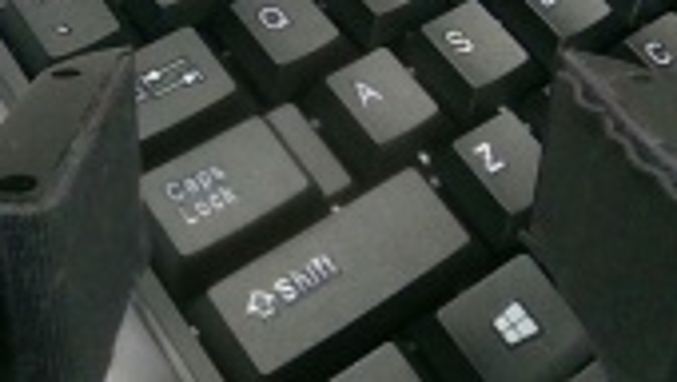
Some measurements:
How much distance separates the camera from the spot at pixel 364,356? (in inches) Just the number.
4.7
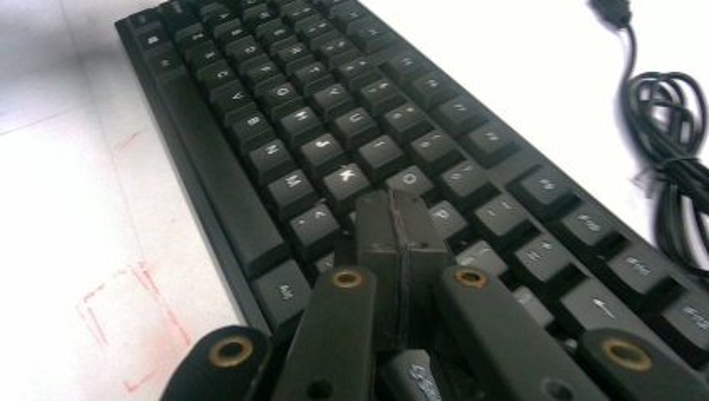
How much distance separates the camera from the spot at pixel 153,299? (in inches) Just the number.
5.4
